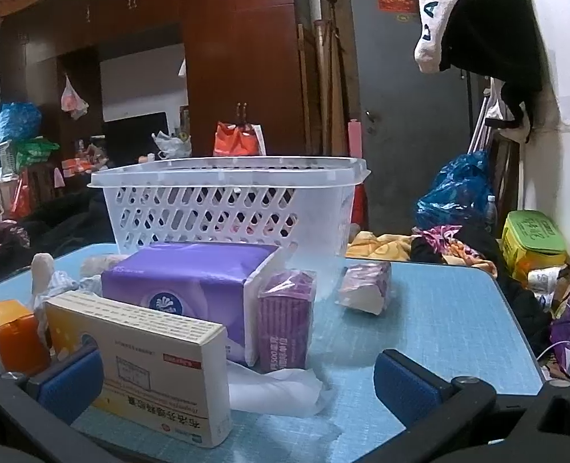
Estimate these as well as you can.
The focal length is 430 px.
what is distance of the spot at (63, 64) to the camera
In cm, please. 298.6 cm
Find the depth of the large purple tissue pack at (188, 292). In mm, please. 284 mm
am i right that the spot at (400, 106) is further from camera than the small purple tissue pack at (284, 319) Yep
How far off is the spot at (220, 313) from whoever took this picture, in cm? 28.0 cm
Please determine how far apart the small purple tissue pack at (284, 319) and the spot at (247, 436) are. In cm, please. 8.2 cm
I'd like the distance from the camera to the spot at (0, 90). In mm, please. 3116 mm
